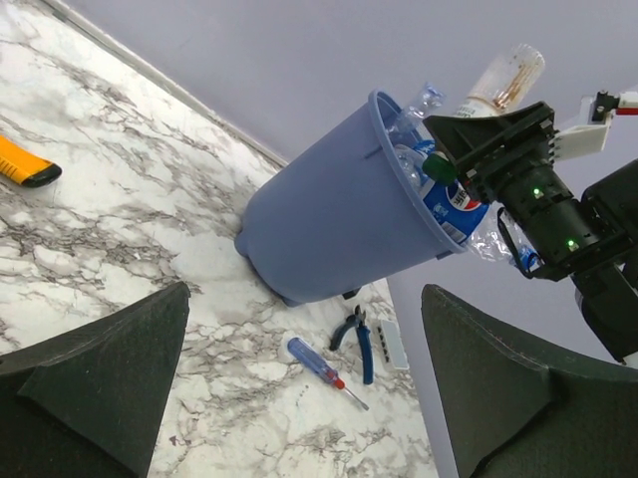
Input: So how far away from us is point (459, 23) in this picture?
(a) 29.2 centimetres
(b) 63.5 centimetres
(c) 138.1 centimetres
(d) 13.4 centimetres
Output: b
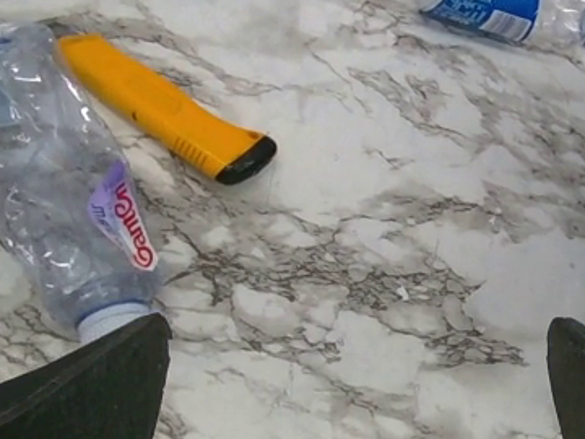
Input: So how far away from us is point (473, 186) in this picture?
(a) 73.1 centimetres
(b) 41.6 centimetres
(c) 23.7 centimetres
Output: b
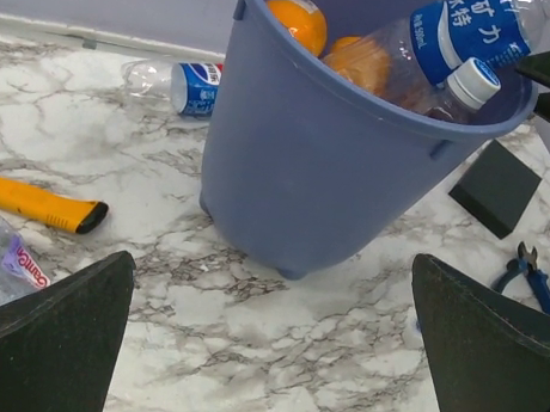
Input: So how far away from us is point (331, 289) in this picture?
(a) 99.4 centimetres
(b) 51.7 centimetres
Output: b
